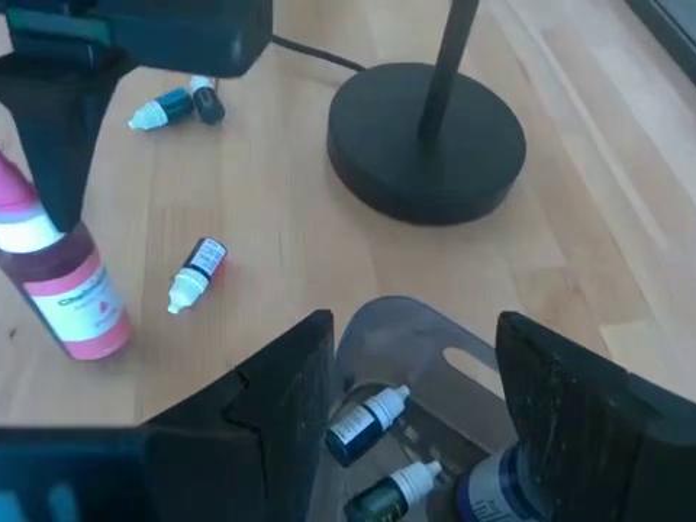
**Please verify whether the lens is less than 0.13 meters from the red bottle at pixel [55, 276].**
no

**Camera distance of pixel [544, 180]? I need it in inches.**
That's 14.4 inches.

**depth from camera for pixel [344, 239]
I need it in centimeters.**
Its depth is about 31.7 centimeters.

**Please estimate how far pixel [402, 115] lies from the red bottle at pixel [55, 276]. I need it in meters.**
About 0.248 meters.

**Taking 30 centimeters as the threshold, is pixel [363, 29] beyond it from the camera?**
yes

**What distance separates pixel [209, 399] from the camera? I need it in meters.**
0.068 meters, roughly.

